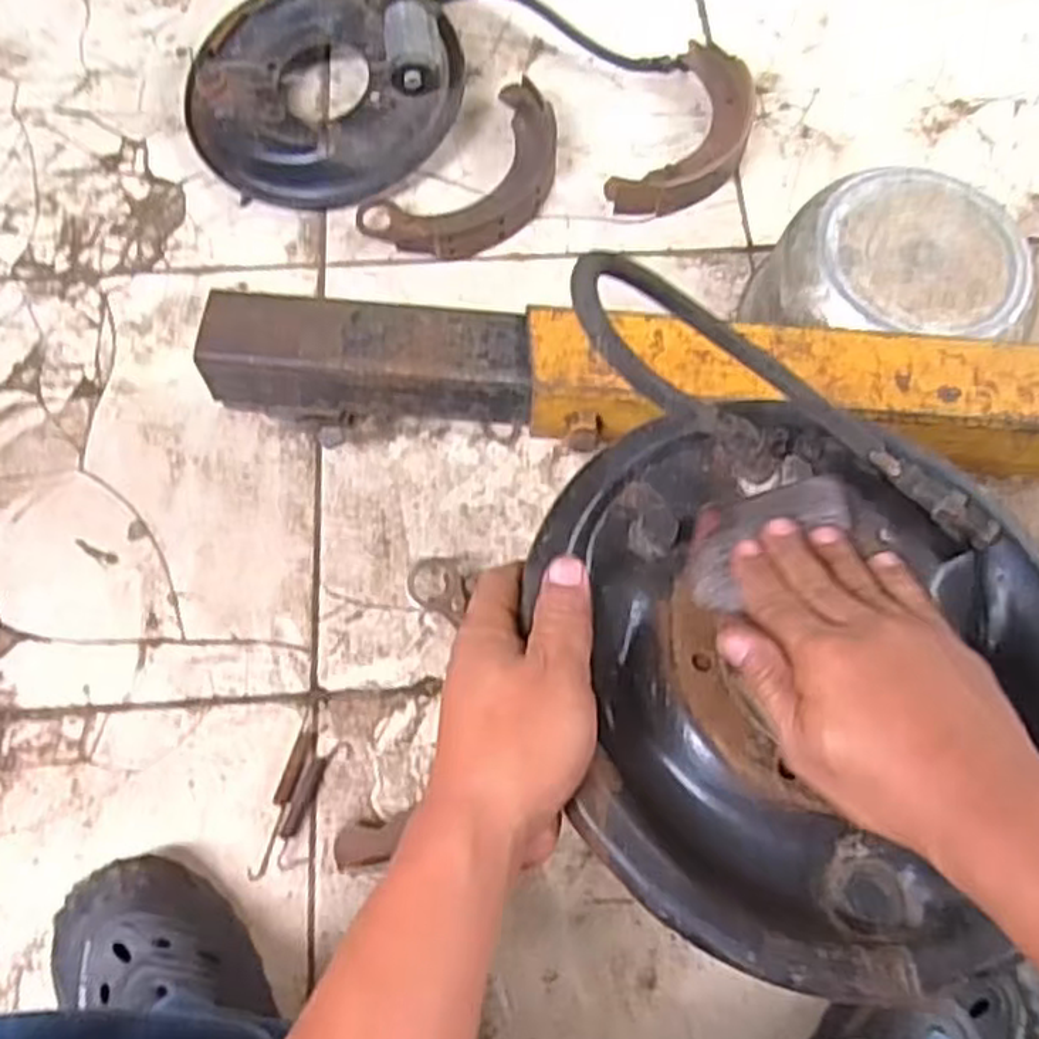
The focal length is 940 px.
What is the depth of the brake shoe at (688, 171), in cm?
92.3
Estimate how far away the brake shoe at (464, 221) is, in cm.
90.3
